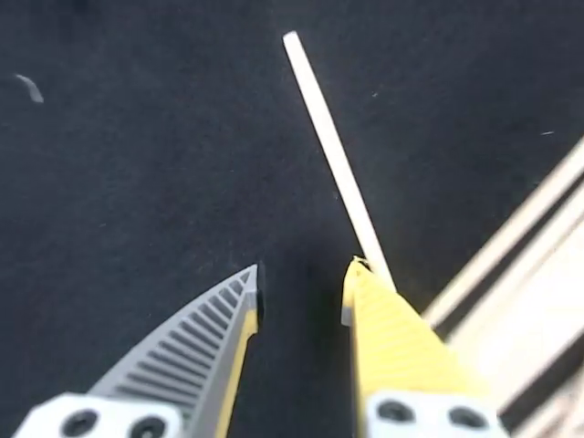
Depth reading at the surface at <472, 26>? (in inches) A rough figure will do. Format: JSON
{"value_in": 5}
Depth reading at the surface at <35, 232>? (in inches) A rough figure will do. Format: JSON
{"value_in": 6}
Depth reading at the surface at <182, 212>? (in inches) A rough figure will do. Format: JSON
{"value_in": 6}
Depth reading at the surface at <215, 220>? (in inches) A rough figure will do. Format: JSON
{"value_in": 6}
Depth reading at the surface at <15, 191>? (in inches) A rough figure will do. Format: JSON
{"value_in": 6}
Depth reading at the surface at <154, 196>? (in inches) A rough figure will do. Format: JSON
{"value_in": 6}
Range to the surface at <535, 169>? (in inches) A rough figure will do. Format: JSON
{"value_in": 5}
